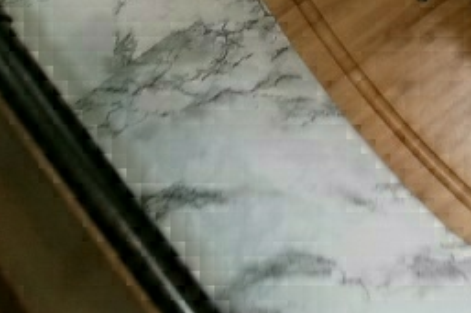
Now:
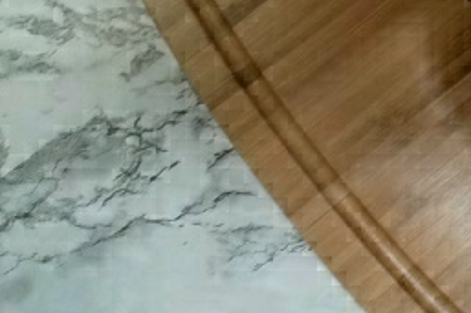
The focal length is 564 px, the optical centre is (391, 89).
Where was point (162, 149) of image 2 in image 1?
[241, 45]
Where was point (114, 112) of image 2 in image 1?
[208, 19]
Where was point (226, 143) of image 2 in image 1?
[284, 43]
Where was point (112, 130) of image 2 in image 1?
[207, 31]
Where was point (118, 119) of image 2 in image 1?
[211, 24]
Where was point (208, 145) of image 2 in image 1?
[271, 44]
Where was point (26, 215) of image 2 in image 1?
[150, 85]
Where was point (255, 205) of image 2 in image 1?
[302, 85]
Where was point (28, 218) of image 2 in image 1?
[152, 87]
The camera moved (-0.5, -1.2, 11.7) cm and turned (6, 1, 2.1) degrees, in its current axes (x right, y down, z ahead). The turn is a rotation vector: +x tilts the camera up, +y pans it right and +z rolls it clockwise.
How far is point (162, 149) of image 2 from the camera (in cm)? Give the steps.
Same point in image 1: (241, 45)
Lens distortion: small
With the camera's turn undone = (241, 45) rotated by (-6, -1, -2.1) degrees = (230, 110)
Parallax in x = 230 − 162 = 68 px
Pixels from centre = 230 − 391 = -161 px
Depth = (focal length × move right − pixels from centre × move ahead) ÷ parallax = (564 × (-0.5) − (-161) × 11.7) ÷ 68 = (-282 − (-1883.7)) ÷ 68 = 1601.7 ÷ 68 = 23.6 cm
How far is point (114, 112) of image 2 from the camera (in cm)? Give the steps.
Same point in image 1: (208, 19)
Lens distortion: small
With the camera's turn undone = (208, 19) rotated by (-6, -1, -2.1) degrees = (197, 85)
Parallax in x = 197 − 114 = 83 px
Pixels from centre = 197 − 391 = -194 px
Depth = (focal length × move right − pixels from centre × move ahead) ÷ parallax = (564 × (-0.5) − (-194) × 11.7) ÷ 83 = (-282 − (-2269.8)) ÷ 83 = 1987.8 ÷ 83 = 23.9 cm
